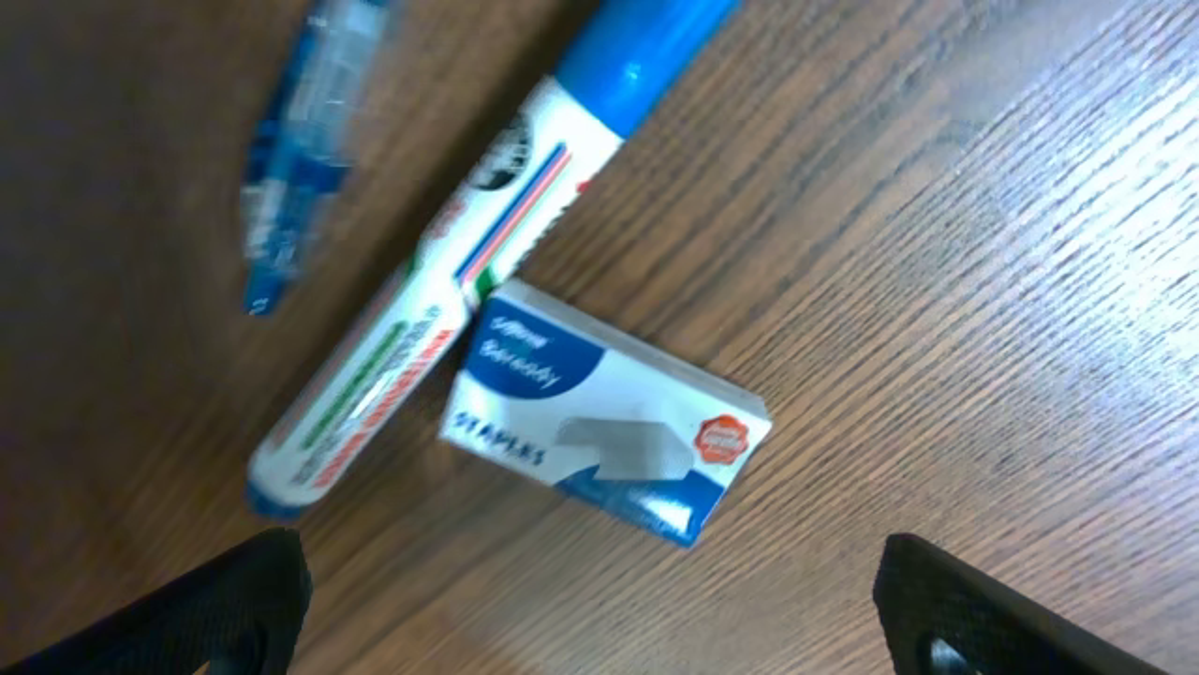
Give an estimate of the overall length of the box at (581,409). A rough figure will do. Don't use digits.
Five centimetres.
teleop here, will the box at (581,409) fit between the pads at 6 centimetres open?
Yes.
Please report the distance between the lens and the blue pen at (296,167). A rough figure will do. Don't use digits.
Ten centimetres.
